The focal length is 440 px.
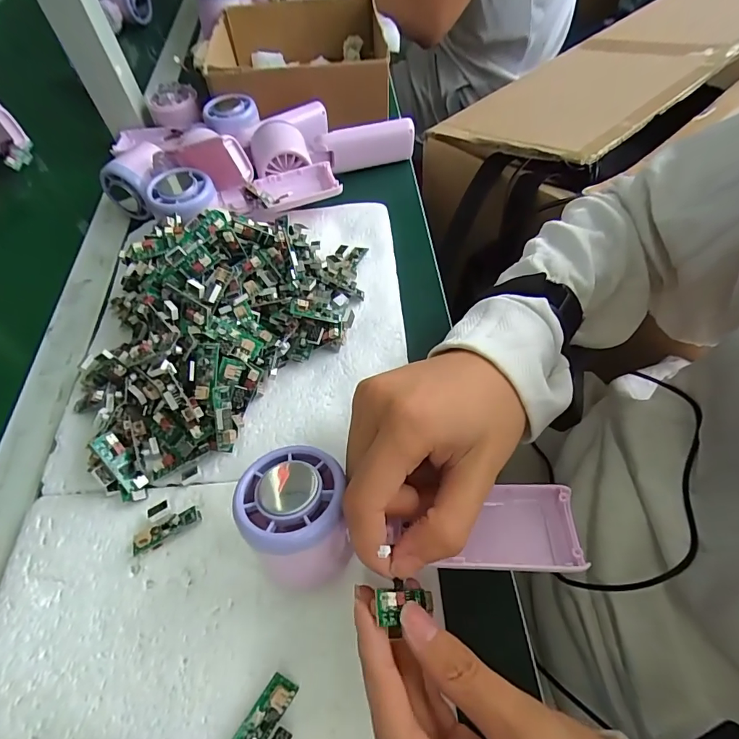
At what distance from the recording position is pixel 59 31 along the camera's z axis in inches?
16.49

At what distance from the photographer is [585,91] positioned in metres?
0.564

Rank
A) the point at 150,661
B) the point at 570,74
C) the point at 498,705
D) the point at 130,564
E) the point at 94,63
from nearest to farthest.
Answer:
1. the point at 498,705
2. the point at 150,661
3. the point at 130,564
4. the point at 94,63
5. the point at 570,74

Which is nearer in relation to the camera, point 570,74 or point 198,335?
point 198,335

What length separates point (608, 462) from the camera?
357 mm

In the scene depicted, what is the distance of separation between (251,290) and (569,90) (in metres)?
0.517

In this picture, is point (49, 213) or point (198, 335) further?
point (49, 213)

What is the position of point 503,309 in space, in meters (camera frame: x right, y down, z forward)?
(0.079, -0.036, 0.259)

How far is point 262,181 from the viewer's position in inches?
16.47

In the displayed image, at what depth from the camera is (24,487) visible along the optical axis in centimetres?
29.9

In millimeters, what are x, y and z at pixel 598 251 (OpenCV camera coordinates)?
(156, -80, 299)

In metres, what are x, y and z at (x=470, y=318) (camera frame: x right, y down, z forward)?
(0.062, -0.031, 0.267)

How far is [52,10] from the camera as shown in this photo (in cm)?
40.3

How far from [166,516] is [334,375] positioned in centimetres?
14.0

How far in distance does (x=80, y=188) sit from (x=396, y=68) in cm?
64.4

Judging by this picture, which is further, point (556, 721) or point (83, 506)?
point (83, 506)

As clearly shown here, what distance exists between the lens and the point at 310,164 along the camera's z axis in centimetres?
42.5

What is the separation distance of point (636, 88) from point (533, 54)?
0.308m

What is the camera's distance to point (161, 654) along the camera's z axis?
0.752 ft

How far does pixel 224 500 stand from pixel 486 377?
0.177 m

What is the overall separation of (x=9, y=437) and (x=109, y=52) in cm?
39.1

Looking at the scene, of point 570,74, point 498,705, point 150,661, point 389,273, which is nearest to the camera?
point 498,705

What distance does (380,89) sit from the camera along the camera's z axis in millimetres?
520
